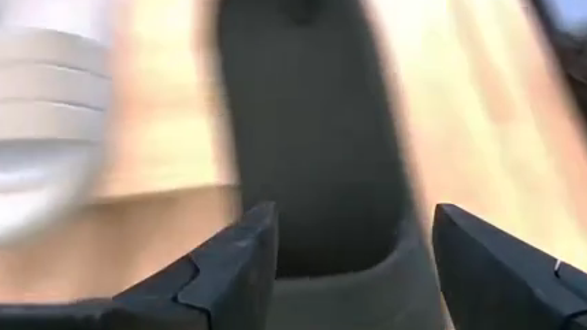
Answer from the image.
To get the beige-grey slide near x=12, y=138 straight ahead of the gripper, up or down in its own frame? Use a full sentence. For pointing at the beige-grey slide near x=12, y=138, the required vertical shift in the gripper frame is down.
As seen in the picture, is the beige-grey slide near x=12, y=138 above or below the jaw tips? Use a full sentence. In the picture, the beige-grey slide near x=12, y=138 is above the jaw tips.
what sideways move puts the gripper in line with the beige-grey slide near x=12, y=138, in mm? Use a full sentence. Taken left-right from the claw, the beige-grey slide near x=12, y=138 is located 185 mm left.
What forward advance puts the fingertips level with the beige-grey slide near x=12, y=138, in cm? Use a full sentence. Depth-wise, along the approach, the beige-grey slide near x=12, y=138 lies in front of the fingers by 14.4 cm.
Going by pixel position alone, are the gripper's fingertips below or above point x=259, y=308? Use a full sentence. In the image, the gripper's fingertips are above point x=259, y=308.
